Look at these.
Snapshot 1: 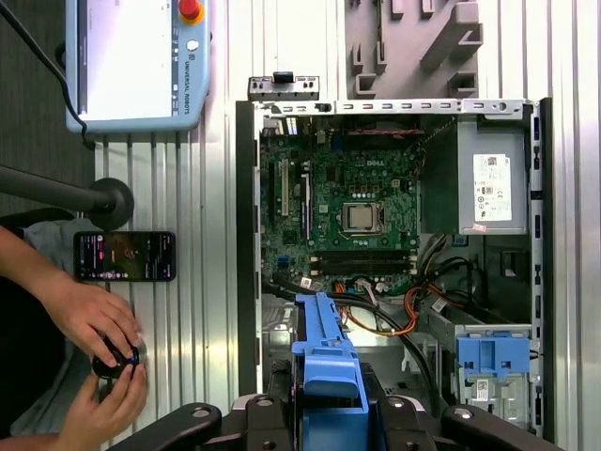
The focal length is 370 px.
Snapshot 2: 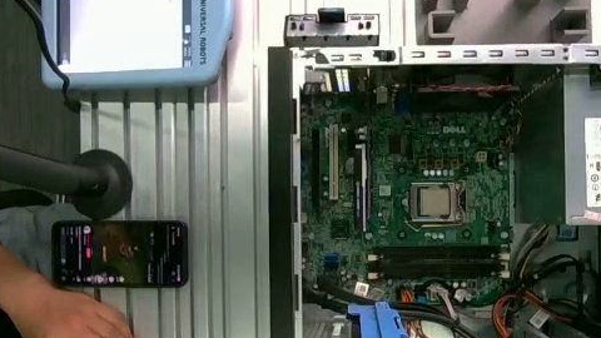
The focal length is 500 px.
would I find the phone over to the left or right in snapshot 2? Left
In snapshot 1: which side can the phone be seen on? Left
